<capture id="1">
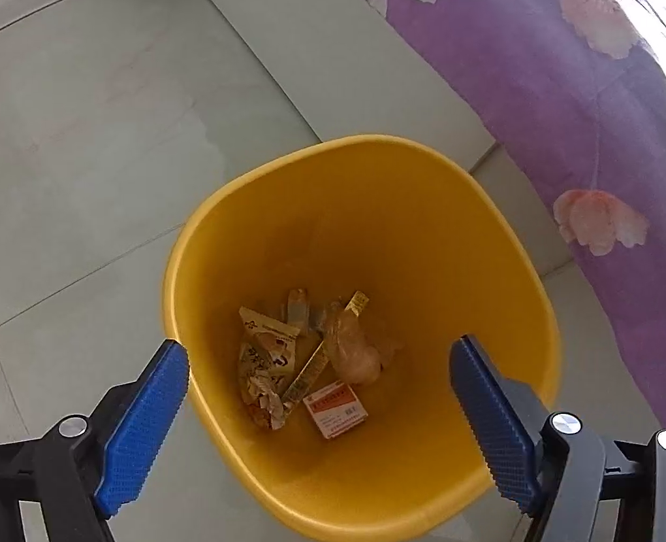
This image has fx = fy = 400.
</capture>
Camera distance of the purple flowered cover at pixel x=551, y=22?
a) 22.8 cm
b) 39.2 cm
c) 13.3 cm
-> a)
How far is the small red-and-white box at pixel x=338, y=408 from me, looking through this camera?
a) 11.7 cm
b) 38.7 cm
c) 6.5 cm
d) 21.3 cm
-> b)
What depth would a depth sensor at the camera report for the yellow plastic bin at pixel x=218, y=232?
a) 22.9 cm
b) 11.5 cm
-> a)
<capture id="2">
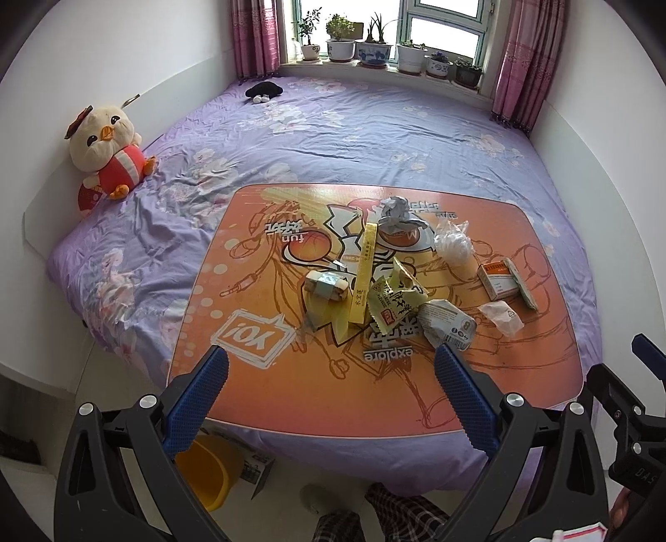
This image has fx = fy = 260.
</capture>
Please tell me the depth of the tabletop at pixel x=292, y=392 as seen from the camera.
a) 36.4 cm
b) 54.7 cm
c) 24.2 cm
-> c)
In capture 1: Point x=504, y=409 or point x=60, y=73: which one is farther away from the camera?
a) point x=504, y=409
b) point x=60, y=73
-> b)
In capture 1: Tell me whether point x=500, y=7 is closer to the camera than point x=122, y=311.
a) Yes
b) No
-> a)
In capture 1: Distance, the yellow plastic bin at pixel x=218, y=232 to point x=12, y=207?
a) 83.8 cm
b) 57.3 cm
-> b)
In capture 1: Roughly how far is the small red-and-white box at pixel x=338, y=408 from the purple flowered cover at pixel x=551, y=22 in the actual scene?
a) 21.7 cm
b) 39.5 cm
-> b)
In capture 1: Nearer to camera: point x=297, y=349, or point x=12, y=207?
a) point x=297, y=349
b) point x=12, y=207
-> a)
